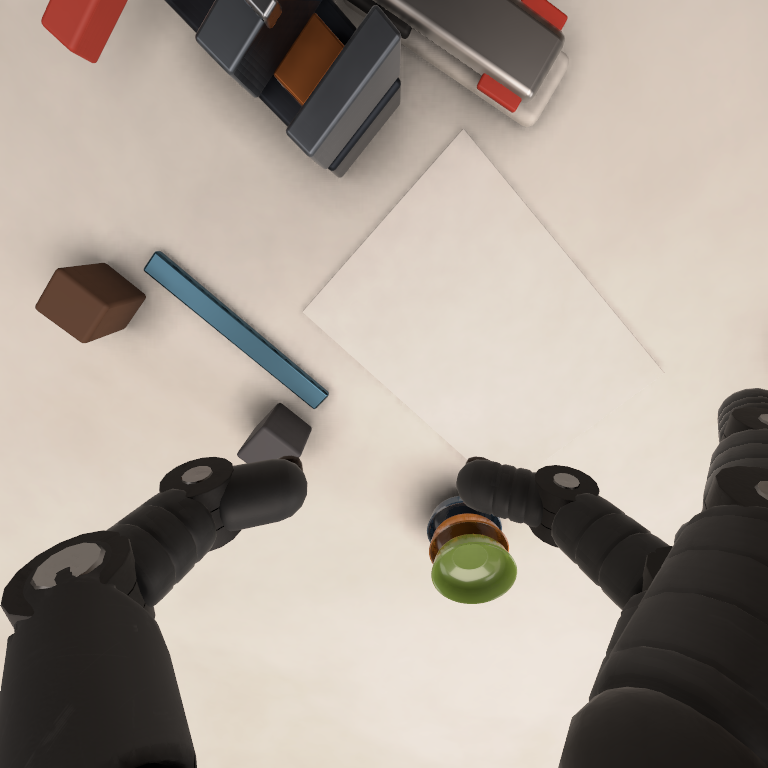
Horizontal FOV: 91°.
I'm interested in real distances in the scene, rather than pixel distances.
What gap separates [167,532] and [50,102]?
43.6 centimetres

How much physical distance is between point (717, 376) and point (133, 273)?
0.618 m

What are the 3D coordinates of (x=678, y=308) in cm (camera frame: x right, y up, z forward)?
(29.4, 7.5, 37.7)

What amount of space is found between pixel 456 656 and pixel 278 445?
0.476 metres

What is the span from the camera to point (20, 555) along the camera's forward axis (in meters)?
0.536

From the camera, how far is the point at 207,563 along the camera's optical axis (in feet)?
1.743

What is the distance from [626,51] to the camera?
30.1 cm

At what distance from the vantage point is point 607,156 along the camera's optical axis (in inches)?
12.96

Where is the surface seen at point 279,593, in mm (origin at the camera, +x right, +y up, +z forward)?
(-152, -306, 550)

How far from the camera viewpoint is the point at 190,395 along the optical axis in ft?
1.413

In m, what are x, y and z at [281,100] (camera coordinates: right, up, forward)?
(-0.076, 0.210, 0.279)

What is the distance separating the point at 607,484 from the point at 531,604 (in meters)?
0.220

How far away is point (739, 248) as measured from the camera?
35.4 centimetres

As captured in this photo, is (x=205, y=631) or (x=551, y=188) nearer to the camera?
(x=551, y=188)

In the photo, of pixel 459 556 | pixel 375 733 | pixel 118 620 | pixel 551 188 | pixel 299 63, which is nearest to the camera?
pixel 118 620

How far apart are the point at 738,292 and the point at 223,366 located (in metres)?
0.531

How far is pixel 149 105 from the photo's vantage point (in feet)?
1.066

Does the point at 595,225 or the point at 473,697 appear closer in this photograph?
the point at 595,225

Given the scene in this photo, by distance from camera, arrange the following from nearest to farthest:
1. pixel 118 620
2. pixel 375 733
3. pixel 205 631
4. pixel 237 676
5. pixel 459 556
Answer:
1. pixel 118 620
2. pixel 459 556
3. pixel 205 631
4. pixel 237 676
5. pixel 375 733

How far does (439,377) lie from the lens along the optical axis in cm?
41.0

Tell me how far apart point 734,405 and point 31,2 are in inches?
20.68

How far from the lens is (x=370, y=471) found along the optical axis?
1.520ft

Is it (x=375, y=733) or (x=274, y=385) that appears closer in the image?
(x=274, y=385)
